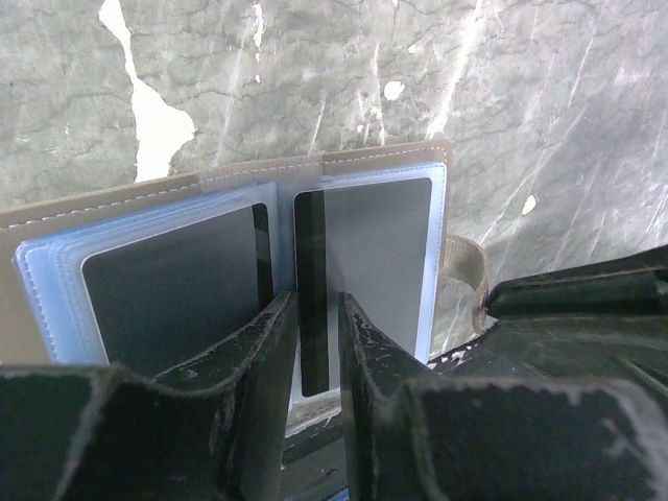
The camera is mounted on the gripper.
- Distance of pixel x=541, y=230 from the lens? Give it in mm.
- About 222 millimeters.
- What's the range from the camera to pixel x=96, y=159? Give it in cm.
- About 10.8 centimeters.
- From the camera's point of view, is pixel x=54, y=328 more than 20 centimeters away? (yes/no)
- No.
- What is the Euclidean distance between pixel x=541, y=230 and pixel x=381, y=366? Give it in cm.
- About 17.9 centimeters.
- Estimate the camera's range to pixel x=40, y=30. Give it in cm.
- About 9.4 centimeters.
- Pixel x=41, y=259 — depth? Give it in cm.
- About 9.4 centimeters.
